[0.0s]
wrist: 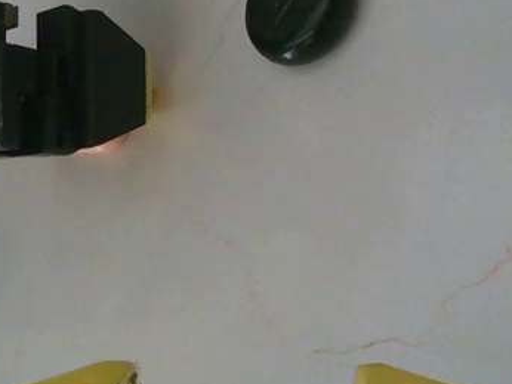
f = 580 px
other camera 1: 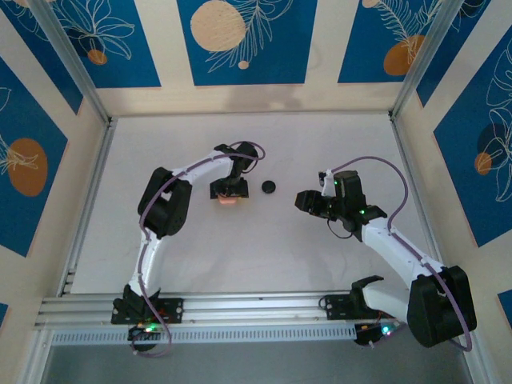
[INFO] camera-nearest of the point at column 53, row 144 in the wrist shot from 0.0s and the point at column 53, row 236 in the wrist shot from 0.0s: the point at column 53, row 144 in the wrist shot from 0.0s
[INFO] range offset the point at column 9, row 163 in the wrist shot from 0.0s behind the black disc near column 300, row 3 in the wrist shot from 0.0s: 169 millimeters
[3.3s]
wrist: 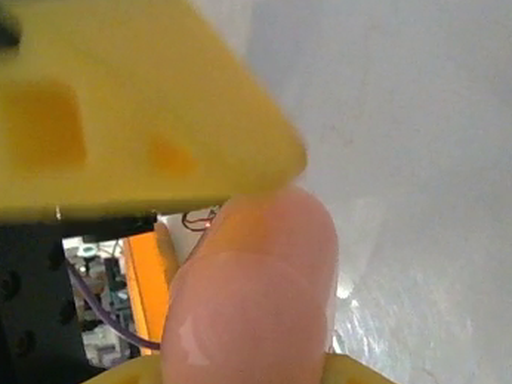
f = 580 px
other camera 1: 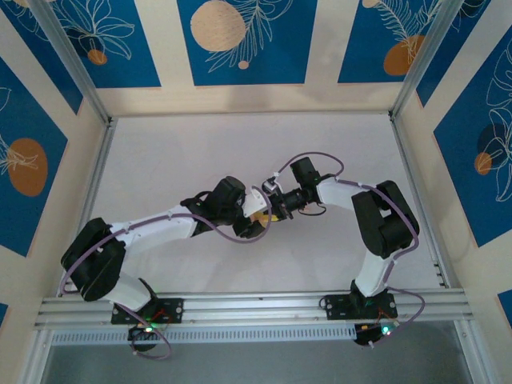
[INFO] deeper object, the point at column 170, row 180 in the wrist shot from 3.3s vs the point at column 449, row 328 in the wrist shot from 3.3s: the point at column 449, row 328 in the wrist shot from 3.3s
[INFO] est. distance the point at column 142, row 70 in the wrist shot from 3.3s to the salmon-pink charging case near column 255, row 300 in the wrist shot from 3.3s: 30 millimeters
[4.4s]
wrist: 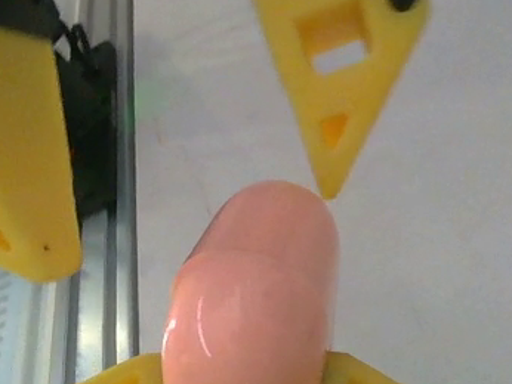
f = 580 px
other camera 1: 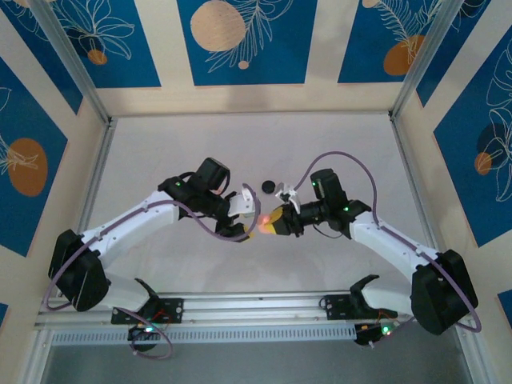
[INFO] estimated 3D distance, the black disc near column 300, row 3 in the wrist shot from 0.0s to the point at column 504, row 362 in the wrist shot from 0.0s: 147 millimeters
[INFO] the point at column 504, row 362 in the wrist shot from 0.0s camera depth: 182 millimeters
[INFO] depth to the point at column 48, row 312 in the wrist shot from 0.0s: 344 millimeters
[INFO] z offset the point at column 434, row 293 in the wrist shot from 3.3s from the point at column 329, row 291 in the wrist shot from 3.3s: 145 millimeters
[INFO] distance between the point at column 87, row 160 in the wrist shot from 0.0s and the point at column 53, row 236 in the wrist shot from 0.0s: 54 millimeters
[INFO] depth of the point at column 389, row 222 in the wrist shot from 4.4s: 299 millimeters
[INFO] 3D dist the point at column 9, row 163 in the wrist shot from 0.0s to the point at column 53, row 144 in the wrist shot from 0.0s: 187 millimeters
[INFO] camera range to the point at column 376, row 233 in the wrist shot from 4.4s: 299 millimeters
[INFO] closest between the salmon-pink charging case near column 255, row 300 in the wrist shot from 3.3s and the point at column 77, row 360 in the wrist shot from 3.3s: the salmon-pink charging case near column 255, row 300 in the wrist shot from 3.3s
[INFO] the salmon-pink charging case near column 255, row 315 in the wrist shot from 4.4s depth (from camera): 70 millimeters
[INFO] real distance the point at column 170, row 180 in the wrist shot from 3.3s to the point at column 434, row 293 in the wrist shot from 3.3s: 181 millimeters
